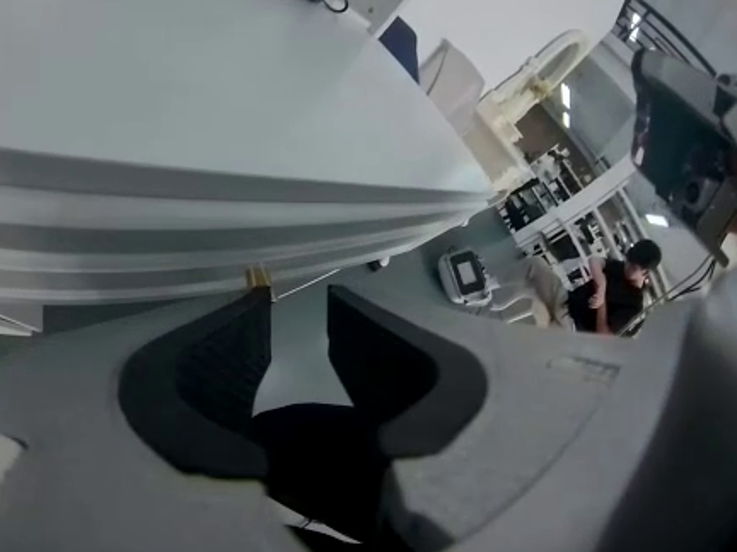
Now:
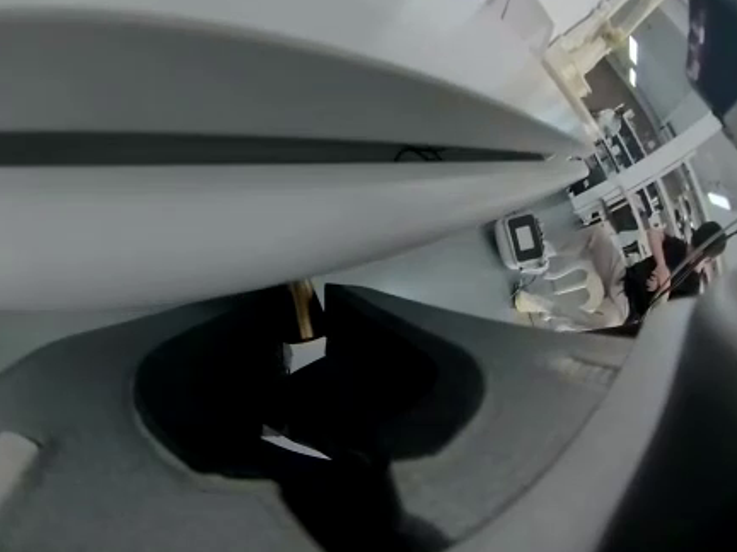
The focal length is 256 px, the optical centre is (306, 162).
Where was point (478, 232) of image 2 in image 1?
[422, 268]
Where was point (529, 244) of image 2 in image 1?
[471, 278]
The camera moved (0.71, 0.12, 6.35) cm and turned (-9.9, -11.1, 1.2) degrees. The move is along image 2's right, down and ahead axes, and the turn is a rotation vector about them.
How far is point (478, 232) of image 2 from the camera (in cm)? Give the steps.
Match in image 1: (422, 268)
Lens distortion: too large to triangulate
Depth by eye ≈ 122.2 cm
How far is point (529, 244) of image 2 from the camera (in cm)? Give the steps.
Match in image 1: (471, 278)
Lens distortion: too large to triangulate
Depth by eye ≈ 104.2 cm
